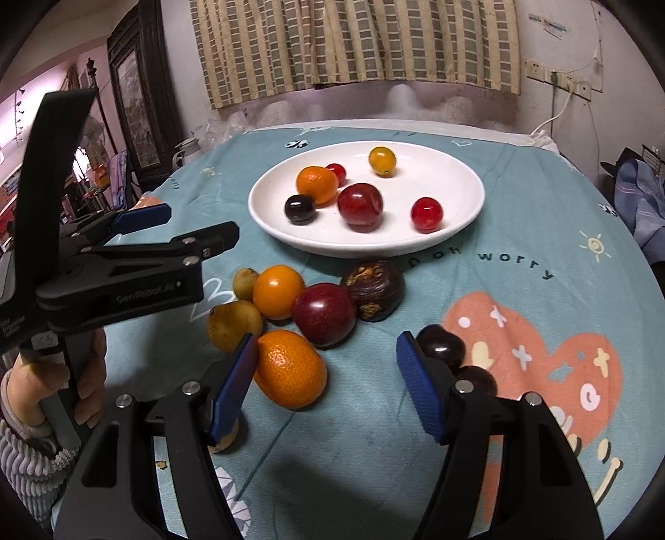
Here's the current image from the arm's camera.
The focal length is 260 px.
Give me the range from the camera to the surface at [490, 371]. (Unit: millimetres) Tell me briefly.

The camera is separated from the surface at [490, 371] by 121 millimetres.

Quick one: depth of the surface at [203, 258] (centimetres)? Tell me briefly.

The estimated depth of the surface at [203, 258] from the camera is 12.9 centimetres.

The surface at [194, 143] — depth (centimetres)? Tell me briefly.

The surface at [194, 143] has a depth from the camera of 89.7 centimetres.

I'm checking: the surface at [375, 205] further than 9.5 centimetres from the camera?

yes

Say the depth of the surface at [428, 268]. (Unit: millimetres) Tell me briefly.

From the viewpoint of this photo, the surface at [428, 268] is 190 millimetres away.

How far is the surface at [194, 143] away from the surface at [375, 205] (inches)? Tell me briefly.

The Euclidean distance from the surface at [194, 143] to the surface at [375, 205] measures 41.4 inches.

